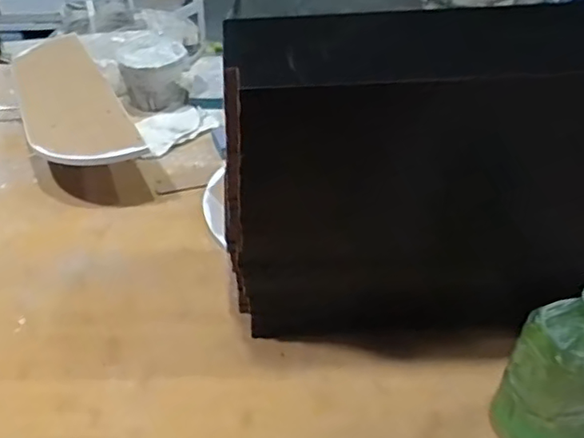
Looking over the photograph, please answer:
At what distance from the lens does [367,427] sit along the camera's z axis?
2.058 ft

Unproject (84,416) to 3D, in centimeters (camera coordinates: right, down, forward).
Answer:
(-22.8, 21.4, 60.6)

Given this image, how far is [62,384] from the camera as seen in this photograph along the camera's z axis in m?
0.634

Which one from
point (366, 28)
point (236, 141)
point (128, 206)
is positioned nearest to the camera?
point (236, 141)

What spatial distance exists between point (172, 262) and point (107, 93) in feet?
1.220

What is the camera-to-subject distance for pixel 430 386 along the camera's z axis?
0.663m

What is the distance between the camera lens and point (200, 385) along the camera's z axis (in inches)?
25.24

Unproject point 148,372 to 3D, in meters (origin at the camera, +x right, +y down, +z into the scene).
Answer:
(-0.168, 0.174, 0.649)

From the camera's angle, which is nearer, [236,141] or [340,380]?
[236,141]

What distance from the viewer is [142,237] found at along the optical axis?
82.4cm

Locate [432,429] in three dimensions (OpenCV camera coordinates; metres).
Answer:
(0.137, 0.215, 0.633)

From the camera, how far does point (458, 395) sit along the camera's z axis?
657 mm

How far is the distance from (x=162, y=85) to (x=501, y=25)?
2.041 feet

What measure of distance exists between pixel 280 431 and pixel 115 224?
0.400 metres

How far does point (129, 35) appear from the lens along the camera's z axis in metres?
1.312

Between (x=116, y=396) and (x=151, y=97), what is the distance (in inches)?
24.36

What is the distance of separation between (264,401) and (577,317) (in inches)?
12.07

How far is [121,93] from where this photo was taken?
3.684ft

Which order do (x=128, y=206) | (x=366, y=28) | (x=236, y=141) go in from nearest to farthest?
(x=236, y=141) → (x=366, y=28) → (x=128, y=206)

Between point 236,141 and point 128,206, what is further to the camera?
point 128,206

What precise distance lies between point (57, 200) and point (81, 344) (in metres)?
0.292

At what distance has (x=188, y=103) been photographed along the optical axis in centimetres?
111.0

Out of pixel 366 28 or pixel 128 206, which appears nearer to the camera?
pixel 366 28
